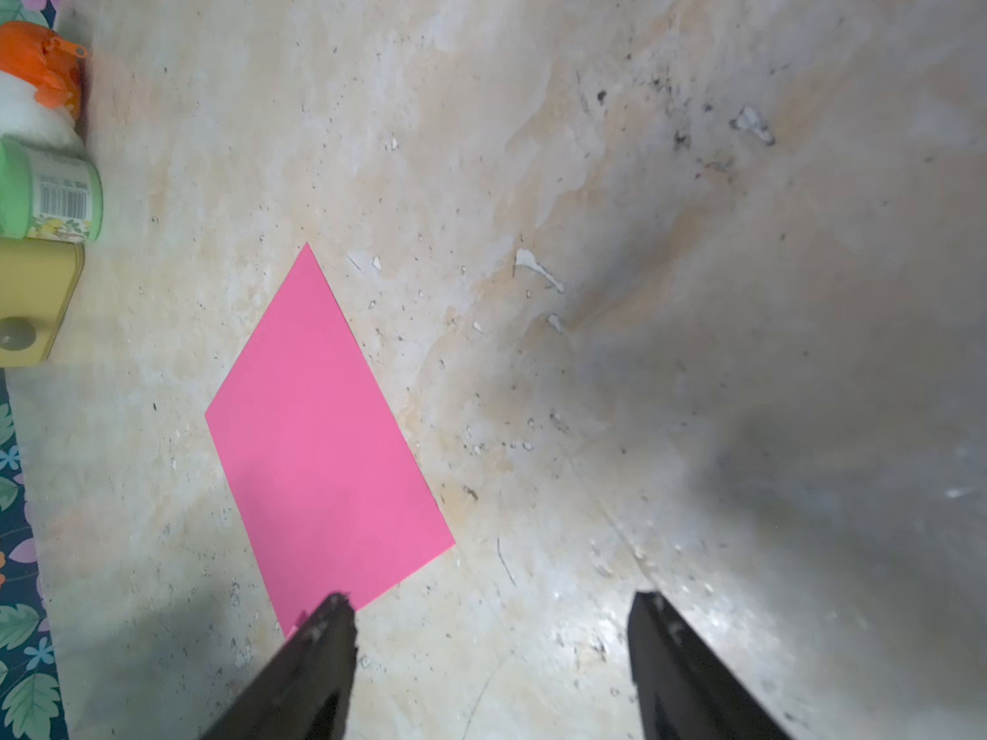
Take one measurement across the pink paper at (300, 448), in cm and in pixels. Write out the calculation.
Physical size ≈ 14.4 cm
Endpoints: (248, 342), (374, 598)
Size in pixels = √((374 − 248)² + (598 − 342)²) = 285 px
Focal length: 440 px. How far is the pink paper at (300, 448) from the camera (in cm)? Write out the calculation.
Depth = focal length × physical size ÷ size in pixels = 440 × 14.4 ÷ 285 = 22.2 cm
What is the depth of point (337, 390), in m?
0.200
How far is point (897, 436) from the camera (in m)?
0.093
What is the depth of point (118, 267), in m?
0.351
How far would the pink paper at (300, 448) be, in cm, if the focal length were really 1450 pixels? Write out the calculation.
Depth = focal length × physical size ÷ size in pixels = 1450 × 14.4 ÷ 285 = 73.3 cm
